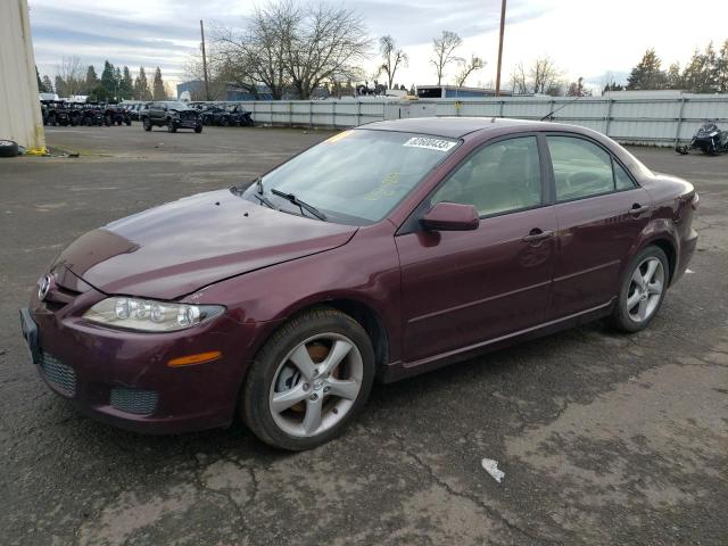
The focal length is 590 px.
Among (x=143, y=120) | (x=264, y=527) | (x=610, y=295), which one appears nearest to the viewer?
(x=264, y=527)

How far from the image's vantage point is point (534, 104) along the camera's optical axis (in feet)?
87.3

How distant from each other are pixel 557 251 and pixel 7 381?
333 centimetres

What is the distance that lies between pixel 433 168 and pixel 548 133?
105cm

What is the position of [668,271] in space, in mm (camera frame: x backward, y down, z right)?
(-4543, -13, 2362)

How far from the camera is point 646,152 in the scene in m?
21.4

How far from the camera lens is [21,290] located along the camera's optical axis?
4.96 meters

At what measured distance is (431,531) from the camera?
91.1 inches

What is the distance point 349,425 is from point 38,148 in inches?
648

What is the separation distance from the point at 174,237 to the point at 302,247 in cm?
70

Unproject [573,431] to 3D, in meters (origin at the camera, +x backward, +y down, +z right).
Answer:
(-3.06, 0.83, 1.10)

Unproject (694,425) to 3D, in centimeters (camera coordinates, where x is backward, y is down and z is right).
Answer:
(-316, 82, 178)

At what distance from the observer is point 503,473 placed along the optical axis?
106 inches

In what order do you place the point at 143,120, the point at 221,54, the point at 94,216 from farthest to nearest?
the point at 221,54 > the point at 143,120 > the point at 94,216

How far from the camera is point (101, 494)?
2.45 m

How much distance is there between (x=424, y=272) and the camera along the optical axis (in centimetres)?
302

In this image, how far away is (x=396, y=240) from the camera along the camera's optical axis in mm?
2963

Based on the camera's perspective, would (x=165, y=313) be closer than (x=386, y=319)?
Yes

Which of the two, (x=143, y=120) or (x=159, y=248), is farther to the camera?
(x=143, y=120)

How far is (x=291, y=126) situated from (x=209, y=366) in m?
40.3

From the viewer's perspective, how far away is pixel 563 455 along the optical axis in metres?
2.85

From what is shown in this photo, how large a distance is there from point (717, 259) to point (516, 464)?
17.0 ft
